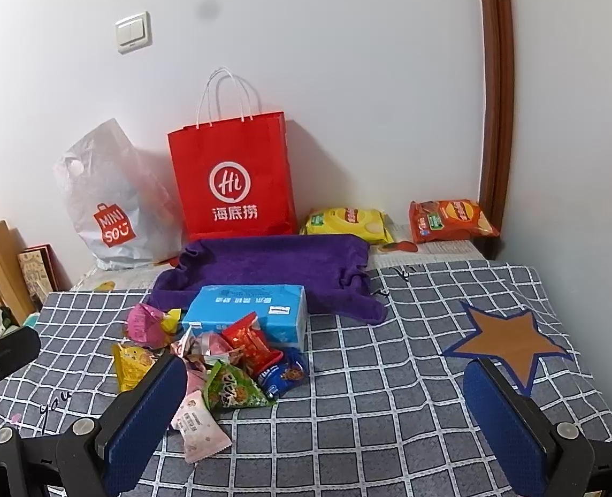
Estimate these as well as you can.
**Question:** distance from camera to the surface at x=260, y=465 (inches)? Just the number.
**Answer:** 10.7

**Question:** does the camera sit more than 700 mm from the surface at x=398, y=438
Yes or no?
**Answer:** No.

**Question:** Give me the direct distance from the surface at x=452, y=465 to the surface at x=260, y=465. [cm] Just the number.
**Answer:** 18.7

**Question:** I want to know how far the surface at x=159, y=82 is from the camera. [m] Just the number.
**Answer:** 0.620

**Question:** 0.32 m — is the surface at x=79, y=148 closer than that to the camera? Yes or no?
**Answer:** No.

